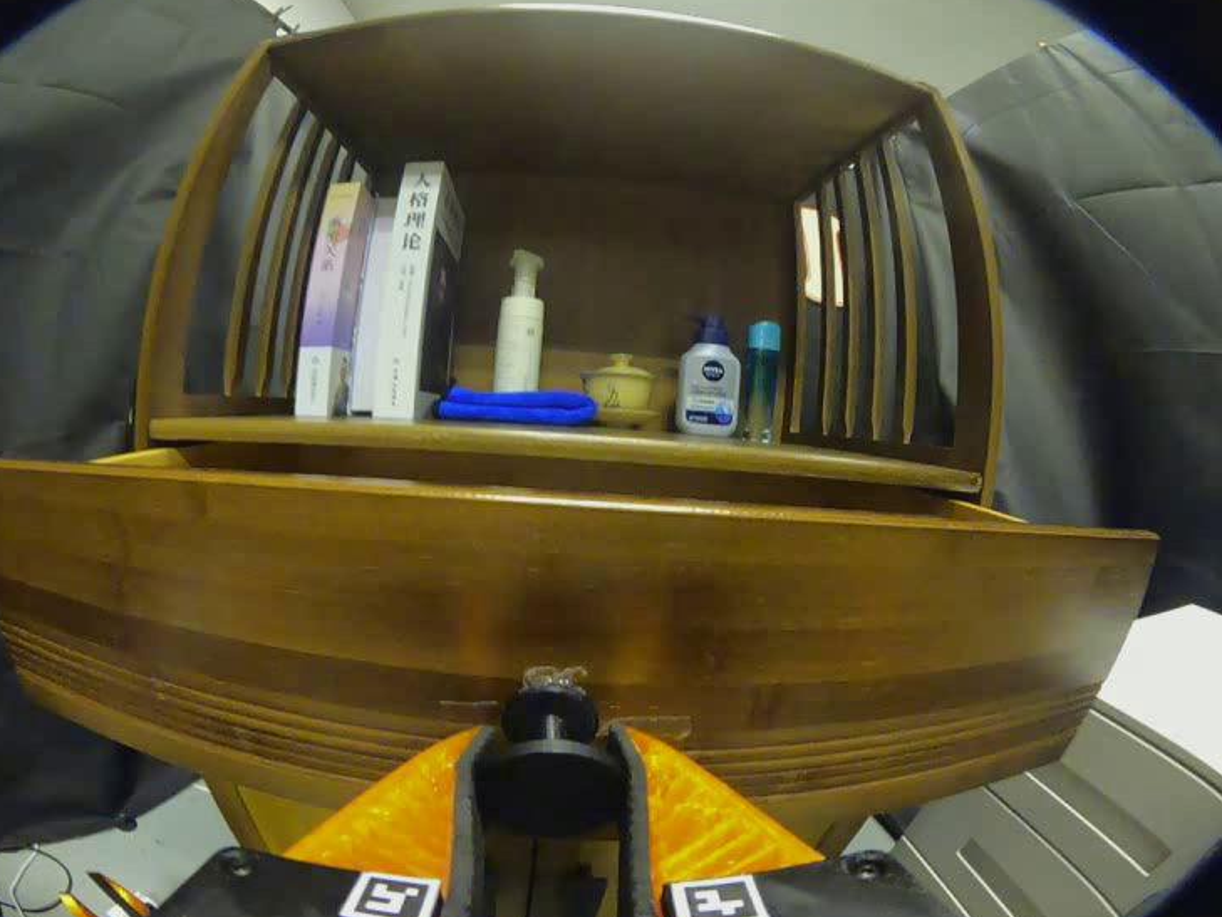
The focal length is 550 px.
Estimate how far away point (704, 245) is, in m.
0.564
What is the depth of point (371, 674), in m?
0.145
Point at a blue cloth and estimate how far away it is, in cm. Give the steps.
Pixel: (466, 404)
Endpoints: (440, 402), (596, 410)
Apparent span = sqrt((596 - 440)^2 + (410 - 402)^2) = 156 px
Actual span: about 13.1 cm
Depth = focal length * actual span / apparent span = 550 * 13.1 / 156 = 46.2 cm
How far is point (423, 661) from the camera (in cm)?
14.5
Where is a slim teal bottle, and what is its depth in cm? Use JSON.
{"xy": [765, 337], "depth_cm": 50.1}
